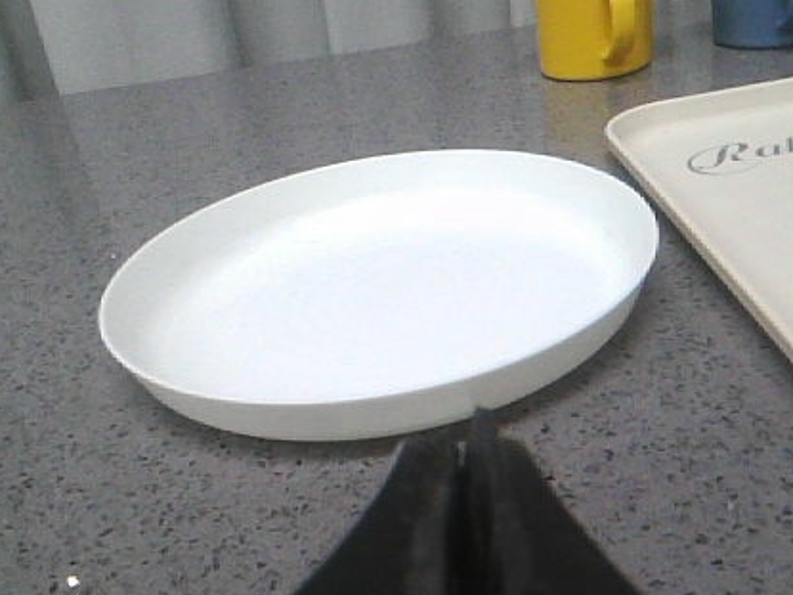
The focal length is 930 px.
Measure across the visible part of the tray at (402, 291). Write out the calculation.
Real size ≈ 16.9 cm
Edges: (107, 347), (656, 244)
Size in the image = √((656 − 107)² + (347 − 244)²) = 559 px
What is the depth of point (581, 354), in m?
0.26
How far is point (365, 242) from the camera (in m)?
0.37
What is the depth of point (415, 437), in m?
0.25
